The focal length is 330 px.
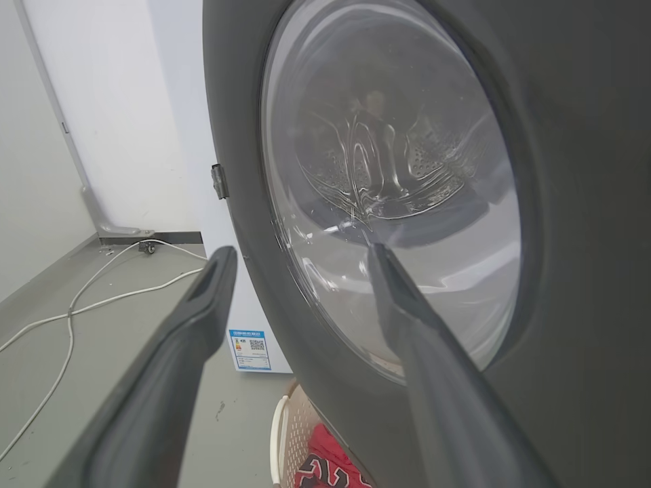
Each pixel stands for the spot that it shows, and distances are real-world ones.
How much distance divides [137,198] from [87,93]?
372 millimetres

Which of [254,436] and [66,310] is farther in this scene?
[66,310]

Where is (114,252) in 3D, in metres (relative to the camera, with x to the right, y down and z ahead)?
(-0.809, 0.033, 1.227)

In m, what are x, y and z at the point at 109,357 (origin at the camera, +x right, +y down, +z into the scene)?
(-0.529, 0.279, 0.787)

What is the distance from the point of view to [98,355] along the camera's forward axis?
0.80m

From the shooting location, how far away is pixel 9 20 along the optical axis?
83.6 cm

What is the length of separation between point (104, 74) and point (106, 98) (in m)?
0.07

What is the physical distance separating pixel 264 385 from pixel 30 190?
3.055ft

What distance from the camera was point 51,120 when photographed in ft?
3.30

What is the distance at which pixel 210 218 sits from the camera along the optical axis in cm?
50.6

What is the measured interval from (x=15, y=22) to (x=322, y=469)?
137.2cm

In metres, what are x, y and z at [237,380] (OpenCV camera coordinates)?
(-0.191, 0.293, 0.712)

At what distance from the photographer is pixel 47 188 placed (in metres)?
1.00

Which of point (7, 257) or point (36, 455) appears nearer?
point (36, 455)

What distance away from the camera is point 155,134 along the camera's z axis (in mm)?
1051

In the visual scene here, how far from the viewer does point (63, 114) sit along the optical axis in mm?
1035

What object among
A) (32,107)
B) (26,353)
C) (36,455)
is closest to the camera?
(36,455)

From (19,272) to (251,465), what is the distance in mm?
903

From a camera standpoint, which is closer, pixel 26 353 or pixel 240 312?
pixel 240 312

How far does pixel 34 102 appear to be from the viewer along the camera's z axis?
93.9cm

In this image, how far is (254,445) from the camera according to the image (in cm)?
59.2

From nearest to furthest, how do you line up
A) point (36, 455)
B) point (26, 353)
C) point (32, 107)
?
1. point (36, 455)
2. point (26, 353)
3. point (32, 107)

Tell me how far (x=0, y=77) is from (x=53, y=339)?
74.2 centimetres
